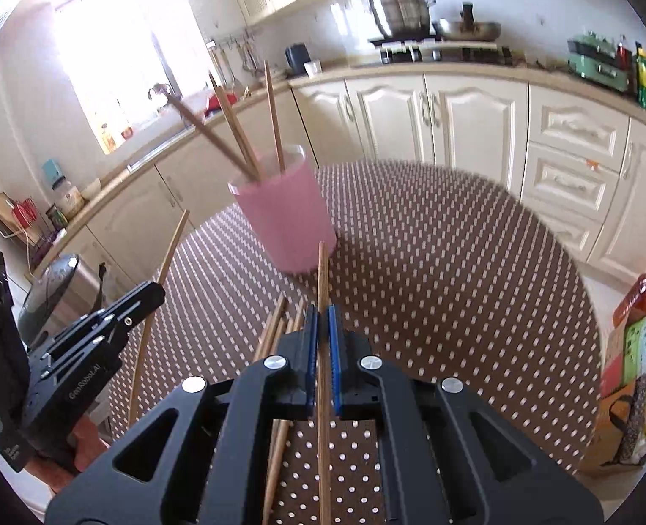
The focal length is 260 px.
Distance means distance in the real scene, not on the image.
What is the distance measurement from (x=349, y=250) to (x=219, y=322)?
16.5cm

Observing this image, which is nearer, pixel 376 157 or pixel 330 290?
pixel 330 290

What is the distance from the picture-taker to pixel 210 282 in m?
0.317

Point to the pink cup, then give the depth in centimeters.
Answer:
(286, 217), 23.5 centimeters

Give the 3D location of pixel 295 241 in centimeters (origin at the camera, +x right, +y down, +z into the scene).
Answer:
(-2.7, -2.0, 25.6)

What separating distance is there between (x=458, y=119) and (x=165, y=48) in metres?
1.905

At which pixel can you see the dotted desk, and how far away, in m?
(448, 257), 0.237 m

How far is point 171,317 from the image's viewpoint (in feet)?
0.961

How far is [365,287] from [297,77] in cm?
167.7

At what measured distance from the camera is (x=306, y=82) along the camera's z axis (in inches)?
45.57

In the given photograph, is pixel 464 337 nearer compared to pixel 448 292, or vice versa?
pixel 464 337

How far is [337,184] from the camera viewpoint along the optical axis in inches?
15.19

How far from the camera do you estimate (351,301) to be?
0.786ft

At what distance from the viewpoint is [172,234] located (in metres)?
1.133

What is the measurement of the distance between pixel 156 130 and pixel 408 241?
1.751m

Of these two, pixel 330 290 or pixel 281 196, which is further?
pixel 330 290

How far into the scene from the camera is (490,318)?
0.601ft

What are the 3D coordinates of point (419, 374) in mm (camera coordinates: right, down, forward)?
(72, 85, 175)

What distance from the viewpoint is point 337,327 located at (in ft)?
0.338
